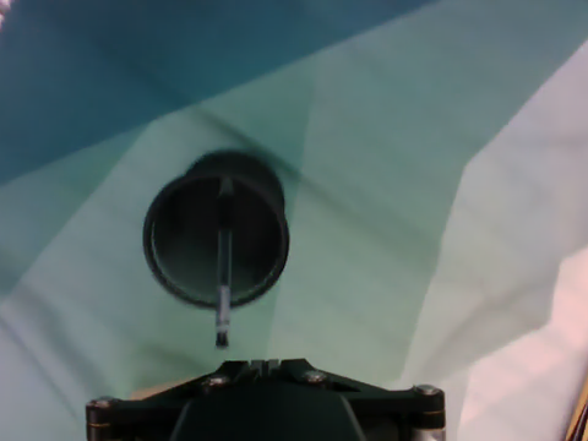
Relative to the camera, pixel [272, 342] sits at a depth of 37.3 centimetres.
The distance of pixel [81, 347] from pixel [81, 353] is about 0.5 centimetres.
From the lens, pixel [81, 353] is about 36.8 centimetres away.
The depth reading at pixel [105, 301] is 36.0 centimetres.
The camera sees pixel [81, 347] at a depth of 36.7 centimetres.
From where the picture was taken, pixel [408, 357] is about 38.3 centimetres away.
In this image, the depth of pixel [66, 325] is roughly 36.2 centimetres.
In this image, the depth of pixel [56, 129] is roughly 33.0 centimetres.
